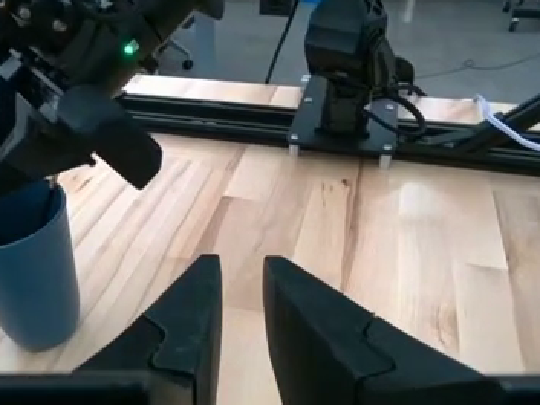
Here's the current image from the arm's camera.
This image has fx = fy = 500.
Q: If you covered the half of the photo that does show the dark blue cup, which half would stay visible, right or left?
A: Right
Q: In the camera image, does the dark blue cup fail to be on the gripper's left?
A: No
